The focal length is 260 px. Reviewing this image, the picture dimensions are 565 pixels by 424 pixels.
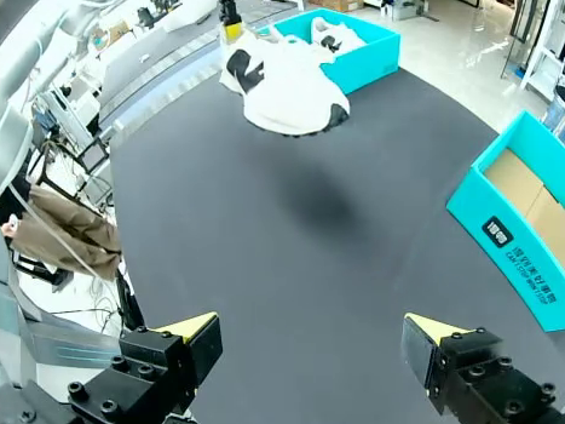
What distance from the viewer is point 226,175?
1.953 ft

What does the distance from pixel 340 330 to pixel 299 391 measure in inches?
5.25

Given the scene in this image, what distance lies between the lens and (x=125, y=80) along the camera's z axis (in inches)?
48.19

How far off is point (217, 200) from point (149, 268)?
0.232 meters

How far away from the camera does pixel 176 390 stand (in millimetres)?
65

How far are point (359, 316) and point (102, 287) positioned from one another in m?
1.929

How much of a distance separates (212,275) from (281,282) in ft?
0.478

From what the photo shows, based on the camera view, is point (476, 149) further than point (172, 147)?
No

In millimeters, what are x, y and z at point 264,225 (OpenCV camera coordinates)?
(-37, 28, 510)

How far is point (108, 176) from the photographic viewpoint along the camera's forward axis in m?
1.689

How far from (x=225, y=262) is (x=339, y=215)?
24.4 centimetres

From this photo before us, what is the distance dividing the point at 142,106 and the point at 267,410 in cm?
140.9

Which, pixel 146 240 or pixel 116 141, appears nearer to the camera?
pixel 146 240

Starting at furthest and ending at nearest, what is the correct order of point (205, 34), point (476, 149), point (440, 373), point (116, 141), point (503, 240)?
1. point (205, 34)
2. point (116, 141)
3. point (476, 149)
4. point (503, 240)
5. point (440, 373)

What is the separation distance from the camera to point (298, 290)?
1.429 ft

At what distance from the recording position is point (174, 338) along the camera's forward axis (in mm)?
77

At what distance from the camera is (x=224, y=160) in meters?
0.620

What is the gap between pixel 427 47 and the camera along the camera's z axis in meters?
1.919

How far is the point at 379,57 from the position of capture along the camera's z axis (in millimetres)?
579

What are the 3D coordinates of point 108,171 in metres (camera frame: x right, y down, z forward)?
(-1.396, -0.335, 1.661)

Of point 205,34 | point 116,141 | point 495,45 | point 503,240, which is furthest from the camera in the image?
point 495,45

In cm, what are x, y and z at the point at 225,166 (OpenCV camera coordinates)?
(-14.1, -11.2, 61.0)

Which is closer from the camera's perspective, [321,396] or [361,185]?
[321,396]
